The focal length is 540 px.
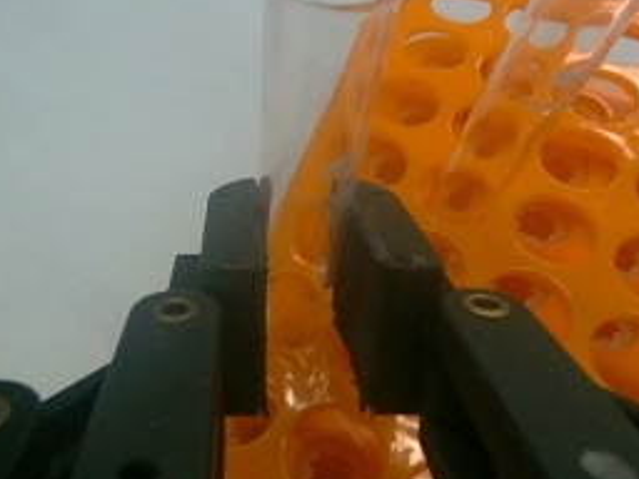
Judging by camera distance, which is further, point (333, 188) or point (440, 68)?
point (440, 68)

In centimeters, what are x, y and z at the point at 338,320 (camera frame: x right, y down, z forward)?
(0.3, 1.4, 9.6)

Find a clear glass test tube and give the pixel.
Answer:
[328, 56]

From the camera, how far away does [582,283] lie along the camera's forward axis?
123 mm

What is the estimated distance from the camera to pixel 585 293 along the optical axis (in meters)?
0.122

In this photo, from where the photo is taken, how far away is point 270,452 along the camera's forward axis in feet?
0.340

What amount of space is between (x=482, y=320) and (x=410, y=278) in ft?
0.036

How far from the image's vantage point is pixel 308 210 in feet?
0.279

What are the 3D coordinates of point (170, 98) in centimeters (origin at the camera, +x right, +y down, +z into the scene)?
(-6.1, -5.8, 21.8)

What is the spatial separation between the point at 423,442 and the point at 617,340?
2.39 inches

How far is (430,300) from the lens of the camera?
7.9 centimetres

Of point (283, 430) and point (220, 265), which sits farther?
point (283, 430)

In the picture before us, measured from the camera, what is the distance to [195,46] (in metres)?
0.233

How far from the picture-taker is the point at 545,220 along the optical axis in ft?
0.435

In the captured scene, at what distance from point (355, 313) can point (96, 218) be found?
13.3 centimetres

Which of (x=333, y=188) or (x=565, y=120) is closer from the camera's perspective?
(x=333, y=188)

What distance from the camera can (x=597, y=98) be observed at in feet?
0.501

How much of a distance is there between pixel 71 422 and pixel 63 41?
0.735 feet
